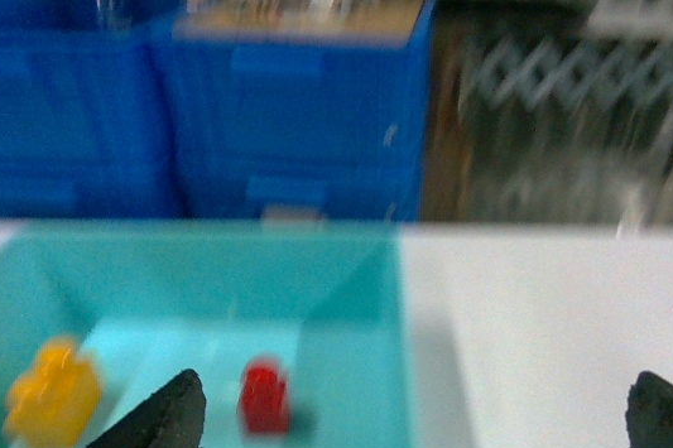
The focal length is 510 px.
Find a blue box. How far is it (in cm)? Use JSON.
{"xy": [85, 290], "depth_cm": 44.6}
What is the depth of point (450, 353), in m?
0.445
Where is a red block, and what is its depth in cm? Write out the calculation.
Position in the image: (262, 400)
Edges: (264, 359), (264, 433)
Span in the image = 433 − 359 = 74 px
Real span ≈ 5.4 cm
Distance from the camera = focal length × real span / span in the image = 510 × 5.4 / 74 = 37.2 cm
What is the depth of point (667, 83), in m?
1.460
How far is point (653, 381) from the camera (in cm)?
9.5
